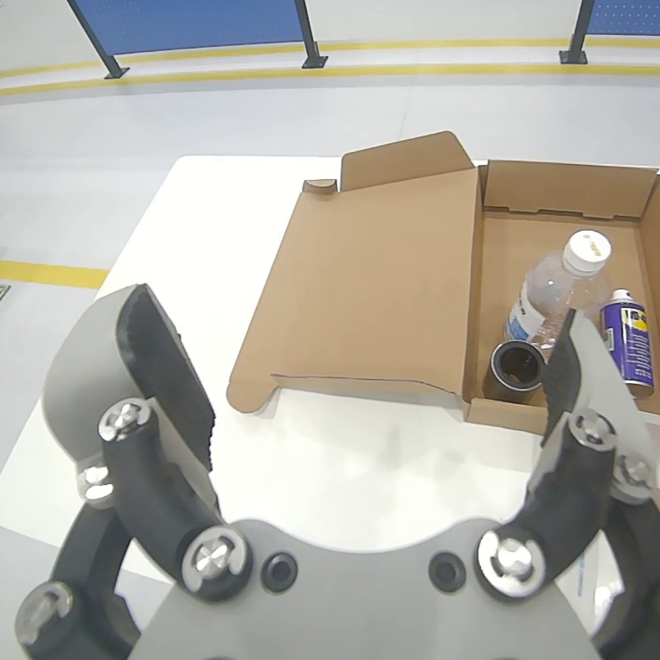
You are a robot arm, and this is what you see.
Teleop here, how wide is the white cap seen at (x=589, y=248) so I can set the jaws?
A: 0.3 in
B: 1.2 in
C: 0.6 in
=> B
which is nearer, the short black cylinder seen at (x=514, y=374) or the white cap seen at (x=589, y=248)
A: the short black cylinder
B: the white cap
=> B
